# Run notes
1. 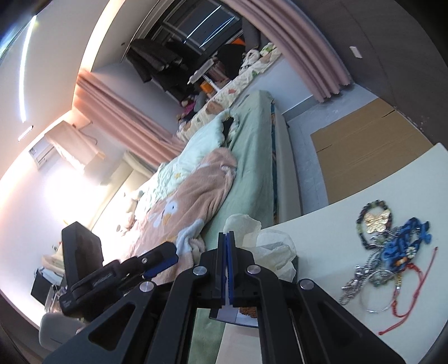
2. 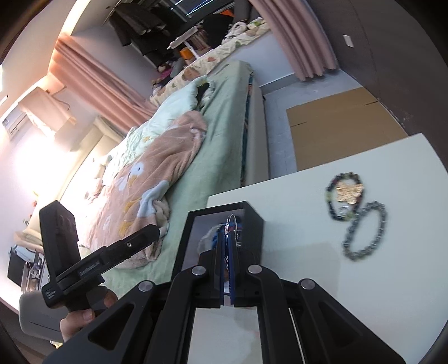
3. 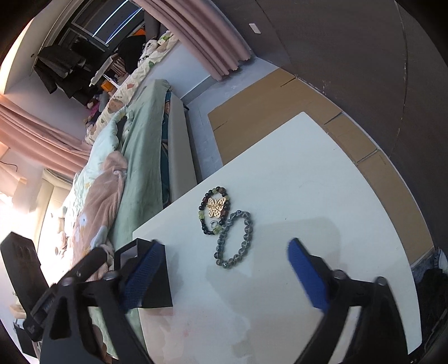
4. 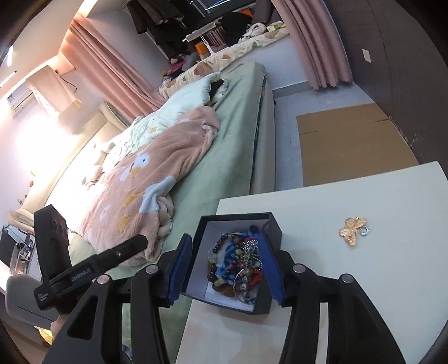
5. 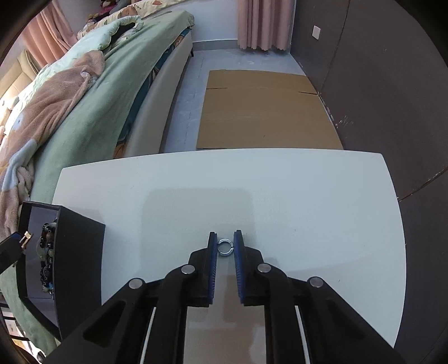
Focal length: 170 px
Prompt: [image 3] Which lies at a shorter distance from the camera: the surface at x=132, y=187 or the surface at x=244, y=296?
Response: surface at x=244, y=296

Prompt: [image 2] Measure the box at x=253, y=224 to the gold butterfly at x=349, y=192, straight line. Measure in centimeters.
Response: 14

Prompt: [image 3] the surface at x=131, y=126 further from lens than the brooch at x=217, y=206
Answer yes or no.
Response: Yes

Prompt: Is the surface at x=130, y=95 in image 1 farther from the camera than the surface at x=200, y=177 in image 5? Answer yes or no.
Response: Yes

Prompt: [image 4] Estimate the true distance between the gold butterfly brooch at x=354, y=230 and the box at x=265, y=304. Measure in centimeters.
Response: 14

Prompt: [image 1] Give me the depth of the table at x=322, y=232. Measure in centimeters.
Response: 23

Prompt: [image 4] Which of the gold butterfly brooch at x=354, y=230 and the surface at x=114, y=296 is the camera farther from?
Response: gold butterfly brooch at x=354, y=230

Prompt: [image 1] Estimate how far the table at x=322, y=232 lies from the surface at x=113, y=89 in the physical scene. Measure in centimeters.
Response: 258

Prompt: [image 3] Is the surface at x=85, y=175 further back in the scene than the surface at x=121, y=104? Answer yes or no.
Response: No

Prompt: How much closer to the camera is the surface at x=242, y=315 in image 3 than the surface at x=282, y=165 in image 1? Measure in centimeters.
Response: 59

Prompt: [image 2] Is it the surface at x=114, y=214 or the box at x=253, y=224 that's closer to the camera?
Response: box at x=253, y=224

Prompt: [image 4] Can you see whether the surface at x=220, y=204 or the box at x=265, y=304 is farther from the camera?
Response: surface at x=220, y=204

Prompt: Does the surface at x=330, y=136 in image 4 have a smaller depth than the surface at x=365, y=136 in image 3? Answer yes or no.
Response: No

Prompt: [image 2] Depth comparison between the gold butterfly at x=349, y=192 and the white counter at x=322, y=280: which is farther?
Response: gold butterfly

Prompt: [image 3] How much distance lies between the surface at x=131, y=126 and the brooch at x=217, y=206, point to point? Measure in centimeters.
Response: 84

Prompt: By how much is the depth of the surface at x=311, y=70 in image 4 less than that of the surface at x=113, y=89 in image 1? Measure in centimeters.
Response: 62

